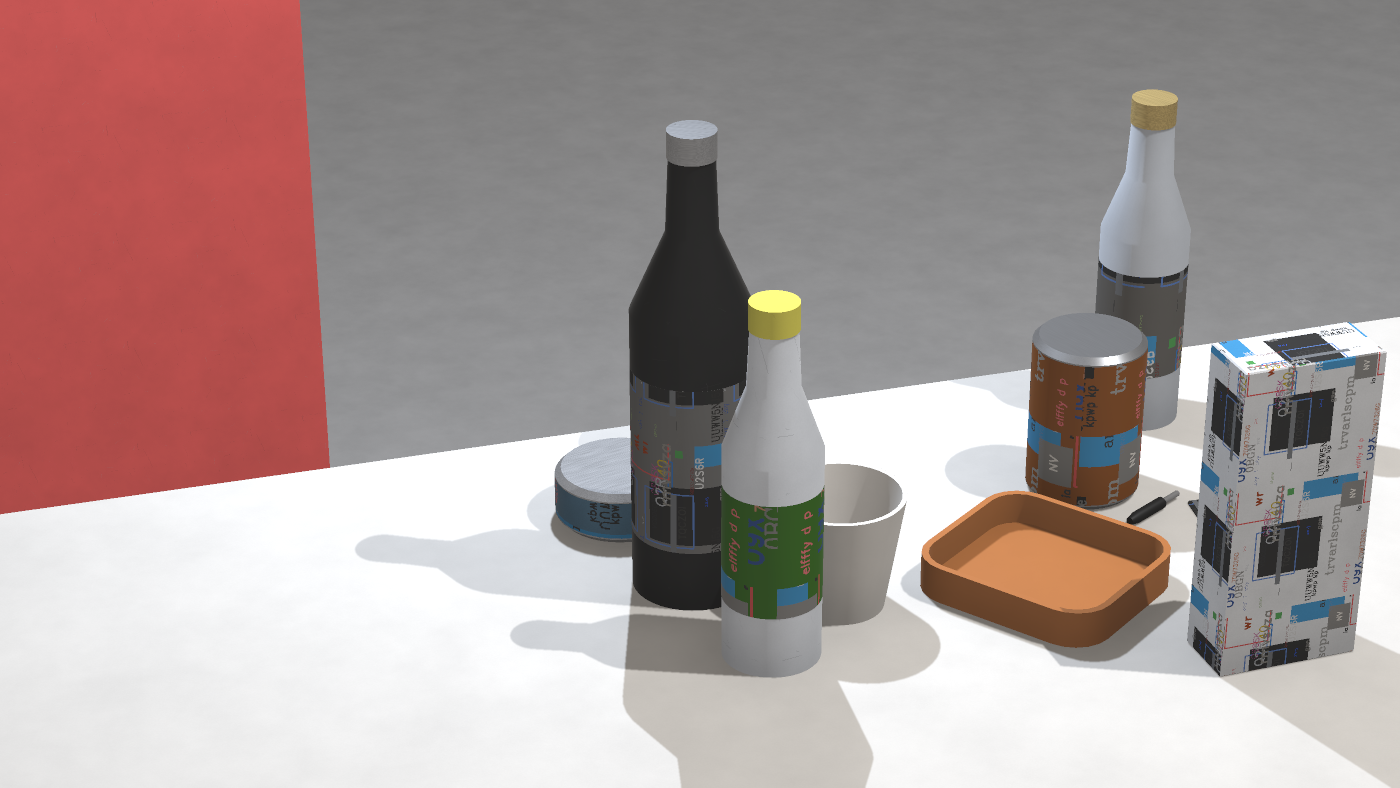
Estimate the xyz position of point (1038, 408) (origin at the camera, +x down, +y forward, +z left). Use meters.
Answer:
(0.009, 1.952, -0.218)

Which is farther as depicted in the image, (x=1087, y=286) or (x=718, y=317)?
(x=1087, y=286)

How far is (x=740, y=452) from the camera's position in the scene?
173.0cm

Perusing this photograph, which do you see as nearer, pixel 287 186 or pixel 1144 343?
pixel 1144 343

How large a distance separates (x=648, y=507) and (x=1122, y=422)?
0.323 m

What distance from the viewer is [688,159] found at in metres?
1.745

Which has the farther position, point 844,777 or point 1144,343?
point 1144,343

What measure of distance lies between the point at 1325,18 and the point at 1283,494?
3.376 m

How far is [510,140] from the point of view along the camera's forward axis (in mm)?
4511

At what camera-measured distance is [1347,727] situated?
1.738 m

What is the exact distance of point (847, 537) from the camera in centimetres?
179.9

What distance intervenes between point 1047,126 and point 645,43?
0.709 meters

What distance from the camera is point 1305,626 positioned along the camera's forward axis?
1790mm

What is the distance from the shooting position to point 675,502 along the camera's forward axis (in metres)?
1.822

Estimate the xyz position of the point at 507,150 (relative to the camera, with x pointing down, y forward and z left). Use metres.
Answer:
(-0.360, 4.476, 0.284)

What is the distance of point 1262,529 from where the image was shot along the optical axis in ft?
5.733

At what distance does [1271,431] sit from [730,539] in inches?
12.42
